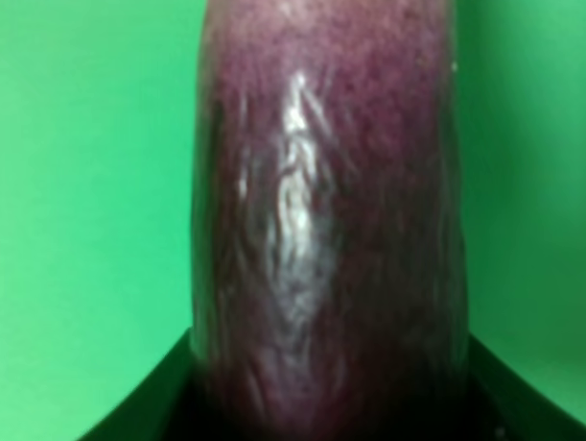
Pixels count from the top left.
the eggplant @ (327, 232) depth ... 8.1 cm
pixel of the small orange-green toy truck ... Not visible
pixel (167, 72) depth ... 18.1 cm
